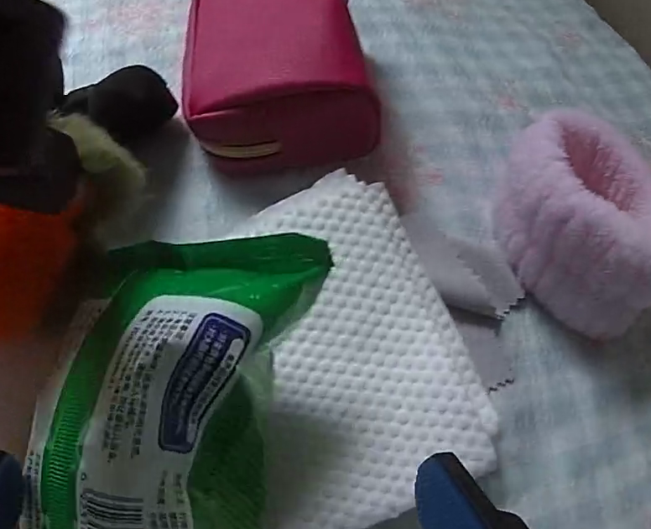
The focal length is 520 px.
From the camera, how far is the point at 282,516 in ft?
0.418

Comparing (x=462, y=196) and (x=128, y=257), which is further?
(x=462, y=196)

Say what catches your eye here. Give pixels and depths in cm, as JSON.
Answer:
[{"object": "dimpled white tissue", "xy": [375, 348], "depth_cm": 14.6}, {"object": "crinkly green wipes packet", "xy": [157, 441], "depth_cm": 9.1}]

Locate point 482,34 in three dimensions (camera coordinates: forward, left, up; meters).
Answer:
(0.264, -0.094, 0.130)

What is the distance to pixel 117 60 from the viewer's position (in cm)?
22.2

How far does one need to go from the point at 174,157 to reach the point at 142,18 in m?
0.111

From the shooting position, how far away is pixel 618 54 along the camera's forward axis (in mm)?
270

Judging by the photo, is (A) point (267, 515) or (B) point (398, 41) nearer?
(A) point (267, 515)

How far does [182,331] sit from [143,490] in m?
0.033

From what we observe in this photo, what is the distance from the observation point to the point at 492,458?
126 mm

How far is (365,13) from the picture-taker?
0.258 metres

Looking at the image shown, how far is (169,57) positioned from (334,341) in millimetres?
161

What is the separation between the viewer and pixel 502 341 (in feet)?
0.550

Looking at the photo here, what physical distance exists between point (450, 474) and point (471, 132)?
15.6 cm

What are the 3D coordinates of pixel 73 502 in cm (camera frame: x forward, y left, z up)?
(8.9, 5.1, -4.9)

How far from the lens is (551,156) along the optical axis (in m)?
0.153

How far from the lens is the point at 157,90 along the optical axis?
0.589 ft

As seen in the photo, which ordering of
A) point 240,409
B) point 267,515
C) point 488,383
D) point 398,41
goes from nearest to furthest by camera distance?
point 240,409, point 267,515, point 488,383, point 398,41
